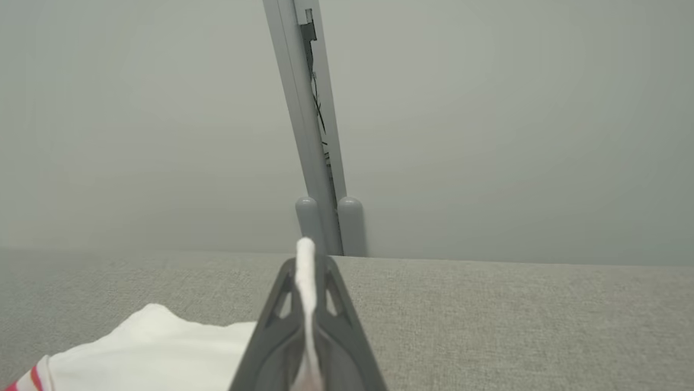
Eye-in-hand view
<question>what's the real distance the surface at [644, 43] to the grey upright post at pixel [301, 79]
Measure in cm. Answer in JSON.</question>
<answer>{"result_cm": 38.3}</answer>
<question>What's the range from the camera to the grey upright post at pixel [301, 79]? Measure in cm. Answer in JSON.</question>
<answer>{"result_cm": 53.1}</answer>
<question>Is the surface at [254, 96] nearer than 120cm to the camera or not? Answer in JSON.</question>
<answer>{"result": true}</answer>
